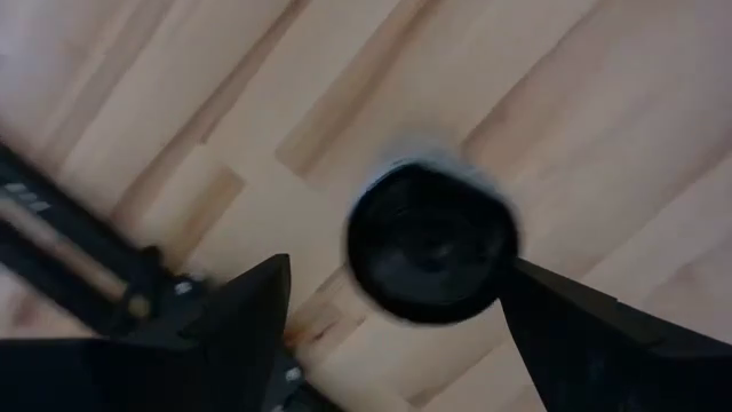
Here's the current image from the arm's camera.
The spot at pixel [34, 37] lies at roughly 10 inches from the camera.
The distance from the camera to the spot at pixel [517, 62] comes out to 10 inches.
The depth of the spot at pixel [347, 69] is 10 inches.
Measured from the camera, the closer of the spot at pixel [480, 393] and the spot at pixel [585, 101] is the spot at pixel [585, 101].
The z-distance from the camera to the spot at pixel [268, 108] is 10 inches.
Between the spot at pixel [585, 101] and the spot at pixel [34, 37], the distance is 15 inches.
The spot at pixel [583, 264] lies at roughly 11 inches from the camera.
The 3D distance between the spot at pixel [347, 69] and the spot at pixel [480, 393] comes to 11 inches.
